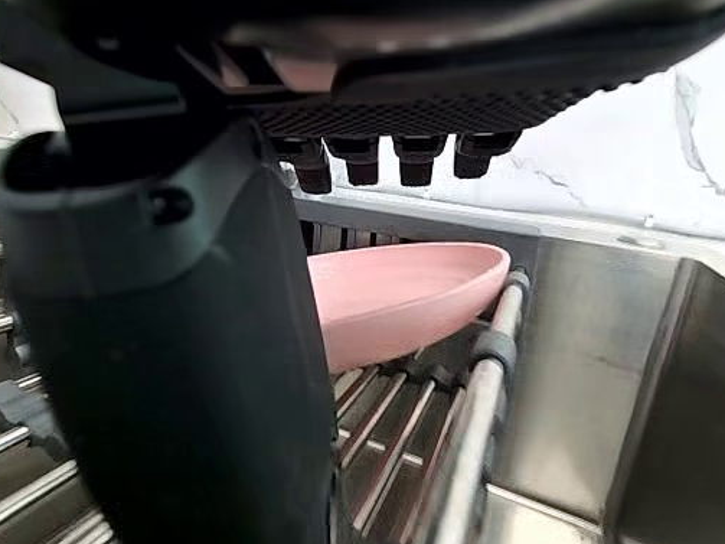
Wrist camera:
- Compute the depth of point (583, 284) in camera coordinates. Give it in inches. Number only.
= 10.5
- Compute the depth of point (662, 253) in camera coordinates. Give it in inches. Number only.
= 9.6
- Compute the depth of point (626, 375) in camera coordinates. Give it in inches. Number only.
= 10.2
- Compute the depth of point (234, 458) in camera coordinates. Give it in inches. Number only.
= 2.1
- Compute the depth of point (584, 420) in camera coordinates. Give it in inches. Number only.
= 10.8
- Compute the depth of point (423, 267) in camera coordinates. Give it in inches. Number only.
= 10.8
